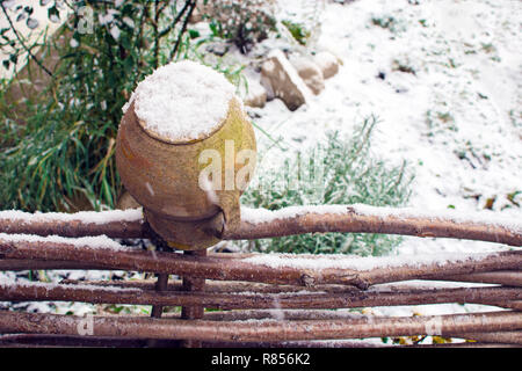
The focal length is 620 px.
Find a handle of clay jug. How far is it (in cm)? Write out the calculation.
Pixel: (230, 206)
Edge pixels: (226, 190), (233, 226)
Apparent size = sqrt((233 - 226)**2 + (226 - 190)**2) = 37 px
Real size ~ 4.7 cm
Distance from the camera = focal length * real size / apparent size = 620 * 4.7 / 37 = 78.8 cm
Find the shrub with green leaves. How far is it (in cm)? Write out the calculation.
Pixel: (331, 187)
Edge pixels: (238, 242), (405, 168)
Apparent size = sqrt((405 - 238)**2 + (242 - 168)**2) = 183 px
Real size ~ 49.5 cm
Distance from the camera = focal length * real size / apparent size = 620 * 49.5 / 183 = 167.7 cm
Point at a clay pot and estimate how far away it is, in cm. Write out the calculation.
Pixel: (180, 176)
Edge pixels: (117, 136), (239, 212)
Apparent size = sqrt((239 - 117)**2 + (212 - 136)**2) = 144 px
Real size ~ 18.1 cm
Distance from the camera = focal length * real size / apparent size = 620 * 18.1 / 144 = 77.9 cm
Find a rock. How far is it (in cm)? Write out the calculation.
Pixel: (283, 80)
Edge pixels: (268, 53), (301, 104)
Apparent size = sqrt((301 - 268)**2 + (104 - 53)**2) = 61 px
Real size ~ 22.1 cm
Distance from the camera = focal length * real size / apparent size = 620 * 22.1 / 61 = 224.6 cm
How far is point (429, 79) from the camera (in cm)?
236.7
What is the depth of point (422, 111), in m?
2.223
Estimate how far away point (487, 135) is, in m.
2.093
